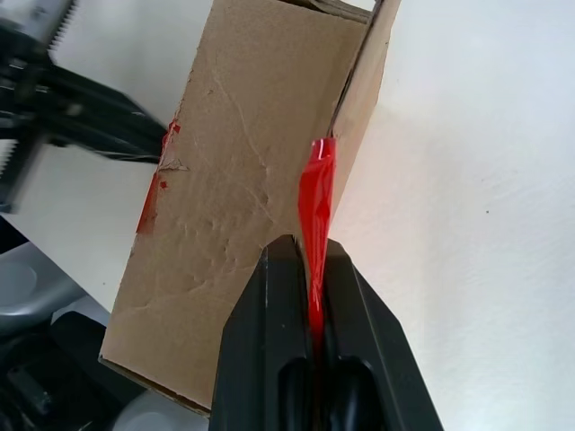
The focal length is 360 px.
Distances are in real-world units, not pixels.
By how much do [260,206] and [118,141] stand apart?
0.301 ft

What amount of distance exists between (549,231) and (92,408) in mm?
397

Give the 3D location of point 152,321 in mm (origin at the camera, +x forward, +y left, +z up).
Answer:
(114, 42, -36)

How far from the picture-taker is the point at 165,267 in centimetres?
11.6

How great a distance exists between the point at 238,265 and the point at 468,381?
6.14 inches

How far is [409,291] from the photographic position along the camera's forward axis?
0.193 m

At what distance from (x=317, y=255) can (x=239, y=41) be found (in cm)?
8.2

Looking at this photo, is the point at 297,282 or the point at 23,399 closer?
the point at 297,282

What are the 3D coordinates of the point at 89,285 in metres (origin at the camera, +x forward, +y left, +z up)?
(0.231, 0.126, -0.049)

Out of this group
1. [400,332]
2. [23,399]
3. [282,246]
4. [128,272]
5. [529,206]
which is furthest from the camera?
[23,399]

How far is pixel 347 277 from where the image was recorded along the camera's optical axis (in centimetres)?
7.1

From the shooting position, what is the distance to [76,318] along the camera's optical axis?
0.396 m

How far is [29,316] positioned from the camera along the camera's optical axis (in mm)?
381

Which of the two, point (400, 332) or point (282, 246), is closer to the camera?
point (400, 332)

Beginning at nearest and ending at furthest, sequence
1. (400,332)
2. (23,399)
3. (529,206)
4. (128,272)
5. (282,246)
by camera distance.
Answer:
(400,332)
(282,246)
(128,272)
(529,206)
(23,399)

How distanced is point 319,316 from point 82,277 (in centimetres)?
21.8

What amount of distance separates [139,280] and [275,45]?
0.289 feet

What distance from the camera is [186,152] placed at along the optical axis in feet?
0.388

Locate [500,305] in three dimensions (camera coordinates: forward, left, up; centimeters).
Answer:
(18.4, -11.4, -5.0)

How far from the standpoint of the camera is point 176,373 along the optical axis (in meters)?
0.109

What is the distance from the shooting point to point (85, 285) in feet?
0.760

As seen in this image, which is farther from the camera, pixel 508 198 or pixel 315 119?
pixel 508 198

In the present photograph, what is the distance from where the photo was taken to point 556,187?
0.179 metres
